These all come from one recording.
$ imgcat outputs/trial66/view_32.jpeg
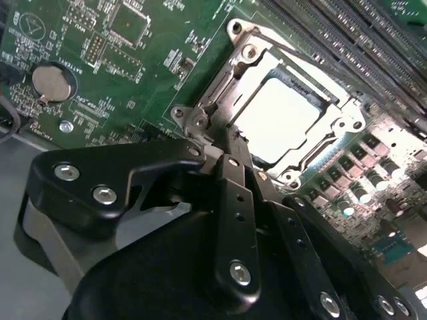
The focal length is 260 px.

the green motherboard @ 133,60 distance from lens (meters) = 0.142
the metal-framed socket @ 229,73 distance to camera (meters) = 0.140
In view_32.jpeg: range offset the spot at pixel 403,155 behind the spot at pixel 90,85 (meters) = 0.027
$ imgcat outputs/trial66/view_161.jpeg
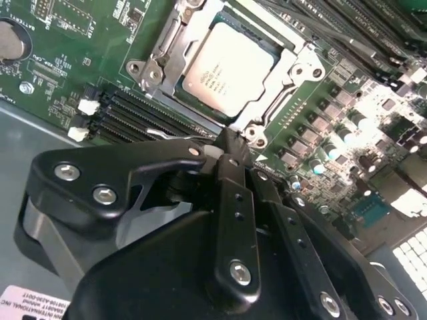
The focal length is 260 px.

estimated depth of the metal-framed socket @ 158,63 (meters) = 0.151
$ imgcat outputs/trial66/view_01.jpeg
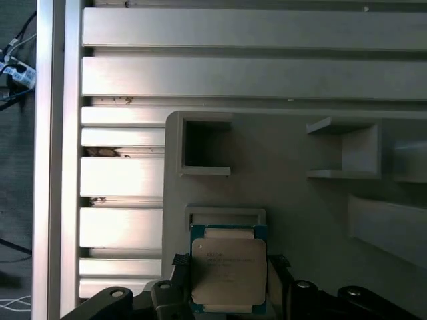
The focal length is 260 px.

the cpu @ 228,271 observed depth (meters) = 0.144
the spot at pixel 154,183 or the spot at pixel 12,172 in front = spot at pixel 154,183
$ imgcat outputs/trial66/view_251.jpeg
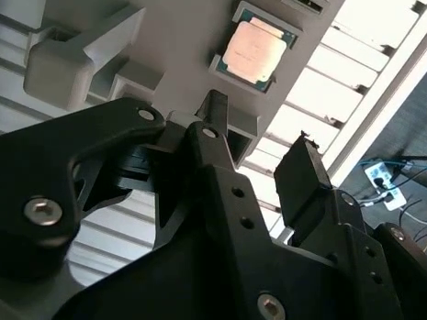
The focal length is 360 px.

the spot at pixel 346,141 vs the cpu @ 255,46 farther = spot at pixel 346,141
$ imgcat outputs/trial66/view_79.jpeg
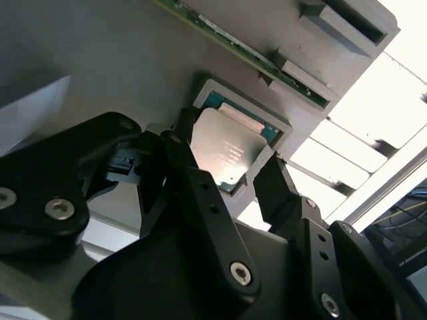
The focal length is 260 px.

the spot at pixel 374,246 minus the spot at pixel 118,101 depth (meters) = 1.069
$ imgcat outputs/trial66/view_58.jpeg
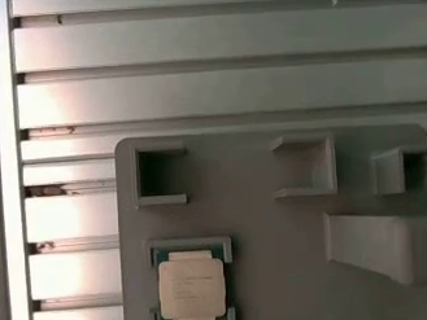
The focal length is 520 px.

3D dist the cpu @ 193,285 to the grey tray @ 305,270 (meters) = 0.080
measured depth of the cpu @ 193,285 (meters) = 0.331
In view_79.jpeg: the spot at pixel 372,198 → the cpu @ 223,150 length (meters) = 0.133
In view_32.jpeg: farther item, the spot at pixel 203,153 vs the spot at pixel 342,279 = spot at pixel 203,153
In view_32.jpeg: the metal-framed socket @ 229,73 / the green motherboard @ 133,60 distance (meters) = 0.053
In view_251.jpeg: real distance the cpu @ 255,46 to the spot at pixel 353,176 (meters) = 1.174
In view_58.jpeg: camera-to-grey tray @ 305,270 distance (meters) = 0.351
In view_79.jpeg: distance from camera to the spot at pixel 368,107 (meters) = 0.165
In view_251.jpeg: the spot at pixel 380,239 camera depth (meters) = 0.111
